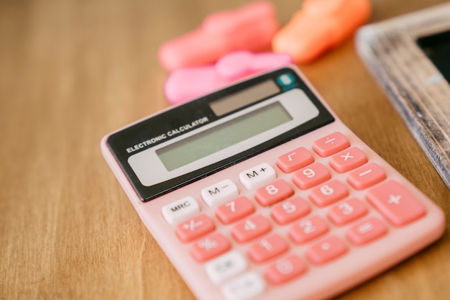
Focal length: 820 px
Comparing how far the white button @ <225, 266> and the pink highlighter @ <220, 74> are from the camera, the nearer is the white button.
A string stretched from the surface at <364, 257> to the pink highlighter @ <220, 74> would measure 144 millimetres.
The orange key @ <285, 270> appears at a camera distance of 293 millimetres.
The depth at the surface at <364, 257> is 296 millimetres.
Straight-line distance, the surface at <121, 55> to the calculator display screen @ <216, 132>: 129 millimetres.
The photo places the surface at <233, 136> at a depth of 351 millimetres.
